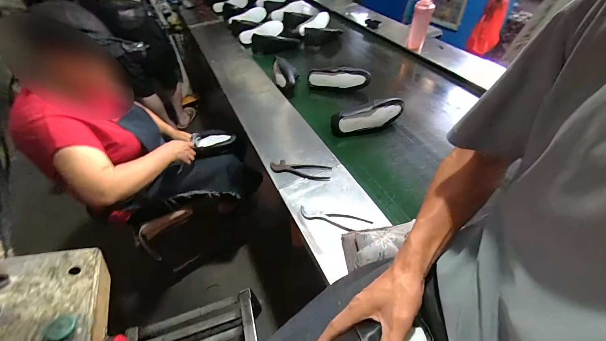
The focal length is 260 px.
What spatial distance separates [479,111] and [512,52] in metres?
1.859

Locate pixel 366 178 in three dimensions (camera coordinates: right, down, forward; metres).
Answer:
(0.210, 0.028, 0.860)

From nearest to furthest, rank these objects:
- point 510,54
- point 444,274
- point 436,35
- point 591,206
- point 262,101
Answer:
point 591,206, point 444,274, point 262,101, point 510,54, point 436,35

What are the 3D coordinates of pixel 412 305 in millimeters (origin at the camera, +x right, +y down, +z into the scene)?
(138, 170, 327)

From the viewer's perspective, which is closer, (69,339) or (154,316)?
(69,339)

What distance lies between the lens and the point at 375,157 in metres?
0.917

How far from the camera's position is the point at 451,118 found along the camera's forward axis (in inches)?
41.05

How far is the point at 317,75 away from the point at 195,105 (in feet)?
5.197

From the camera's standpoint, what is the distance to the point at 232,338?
92.1 cm

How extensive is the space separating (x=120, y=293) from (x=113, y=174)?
2.412 ft

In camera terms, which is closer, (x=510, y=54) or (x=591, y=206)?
(x=591, y=206)

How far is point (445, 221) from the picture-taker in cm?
37.6

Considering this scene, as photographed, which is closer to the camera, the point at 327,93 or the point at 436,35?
the point at 327,93

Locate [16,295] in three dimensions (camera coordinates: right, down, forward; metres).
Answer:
(-0.559, 0.244, 0.506)

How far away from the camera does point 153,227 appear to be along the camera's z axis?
100.8cm

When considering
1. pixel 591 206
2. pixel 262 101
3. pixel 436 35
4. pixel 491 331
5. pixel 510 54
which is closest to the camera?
pixel 591 206

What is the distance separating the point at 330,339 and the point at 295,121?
896mm

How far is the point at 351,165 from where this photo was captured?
907 mm

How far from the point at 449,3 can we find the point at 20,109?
2.887m

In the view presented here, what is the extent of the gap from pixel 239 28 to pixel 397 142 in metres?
1.384

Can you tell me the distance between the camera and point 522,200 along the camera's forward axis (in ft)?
0.896

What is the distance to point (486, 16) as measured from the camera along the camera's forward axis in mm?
2203

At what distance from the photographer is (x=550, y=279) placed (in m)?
0.235
